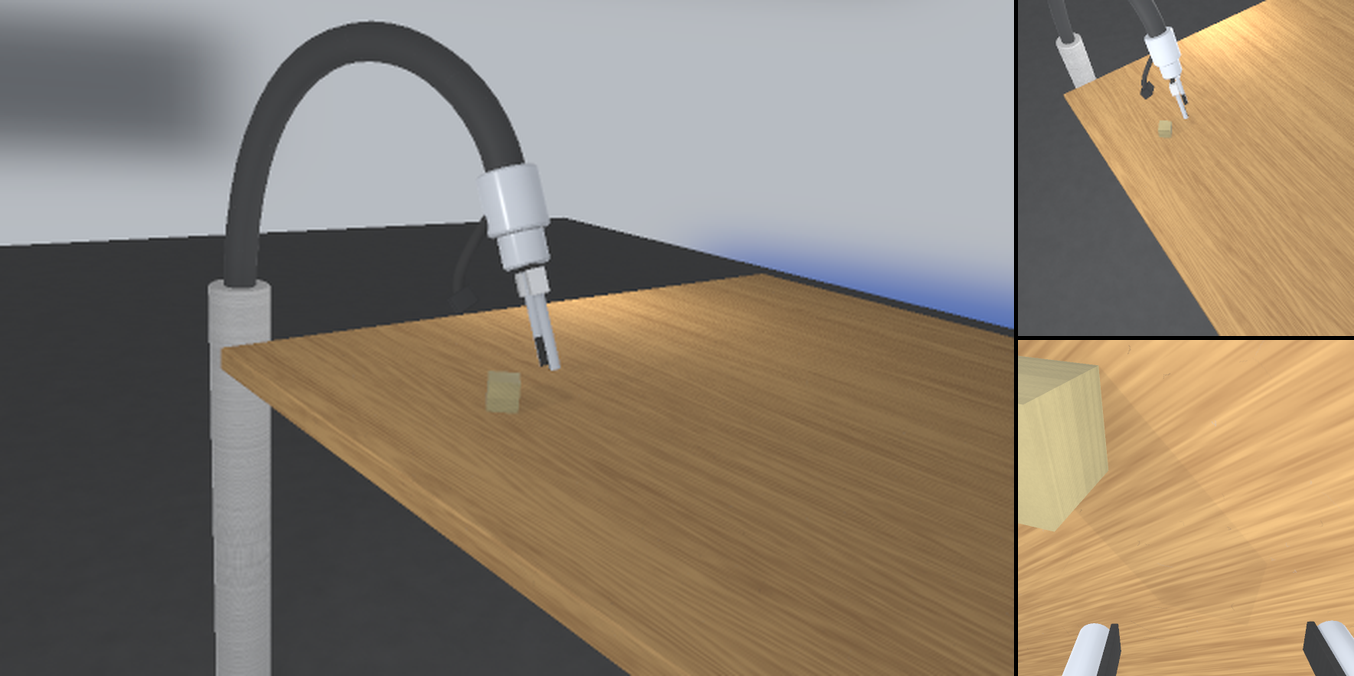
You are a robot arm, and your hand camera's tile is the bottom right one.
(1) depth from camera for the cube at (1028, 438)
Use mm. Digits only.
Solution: 71
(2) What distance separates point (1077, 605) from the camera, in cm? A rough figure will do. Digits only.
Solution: 17
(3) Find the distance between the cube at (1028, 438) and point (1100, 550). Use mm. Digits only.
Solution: 78
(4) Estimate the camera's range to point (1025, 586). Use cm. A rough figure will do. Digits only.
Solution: 17
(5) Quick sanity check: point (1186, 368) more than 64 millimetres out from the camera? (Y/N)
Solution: Y
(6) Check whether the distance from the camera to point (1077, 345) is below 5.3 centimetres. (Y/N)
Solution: N
